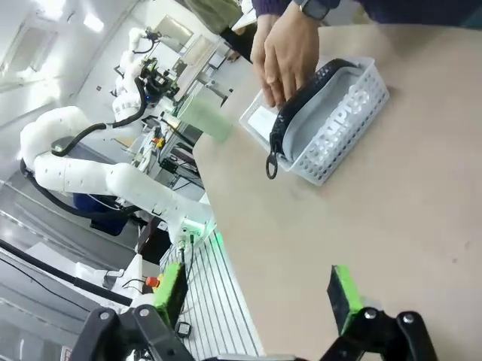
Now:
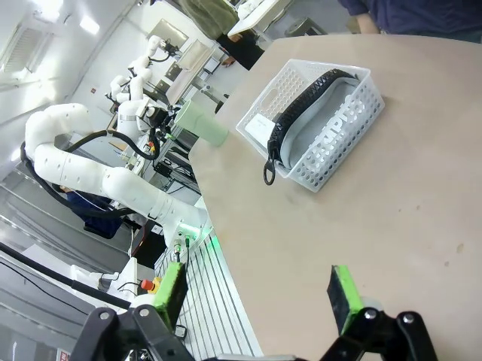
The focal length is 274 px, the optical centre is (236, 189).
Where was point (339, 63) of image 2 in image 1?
[343, 53]
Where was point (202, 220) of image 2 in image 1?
[206, 216]
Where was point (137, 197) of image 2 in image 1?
[141, 193]
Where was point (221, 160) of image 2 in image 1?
[224, 155]
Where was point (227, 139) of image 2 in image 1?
[231, 133]
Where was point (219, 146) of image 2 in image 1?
[223, 140]
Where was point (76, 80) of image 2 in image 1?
[81, 78]
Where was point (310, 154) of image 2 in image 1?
[313, 147]
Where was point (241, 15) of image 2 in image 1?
[245, 9]
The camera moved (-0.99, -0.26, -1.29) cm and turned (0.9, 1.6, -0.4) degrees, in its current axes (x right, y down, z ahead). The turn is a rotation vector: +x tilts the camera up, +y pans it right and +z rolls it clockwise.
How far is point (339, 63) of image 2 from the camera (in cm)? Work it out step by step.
Same point in image 1: (343, 53)
Lens distortion: too large to triangulate
Depth by eye ≈ 56.7 cm
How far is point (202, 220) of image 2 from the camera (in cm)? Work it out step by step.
Same point in image 1: (206, 216)
Lens distortion: small
With the camera's turn undone = (206, 216) rotated by (-0.9, -1.6, 0.4) degrees = (198, 220)
Disparity in x = 198 - 202 = -4 px, too small to triangulate
Depth by eye ≈ 97.3 cm
